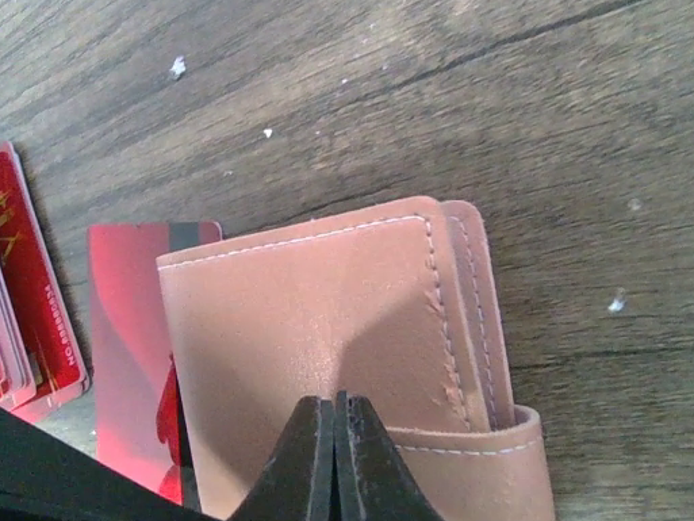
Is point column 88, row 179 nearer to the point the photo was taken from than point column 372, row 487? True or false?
false
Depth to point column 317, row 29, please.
approx. 0.12 metres
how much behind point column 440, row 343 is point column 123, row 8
approx. 0.05 metres
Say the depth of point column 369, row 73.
approx. 0.11 metres
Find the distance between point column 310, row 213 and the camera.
approx. 0.12 metres
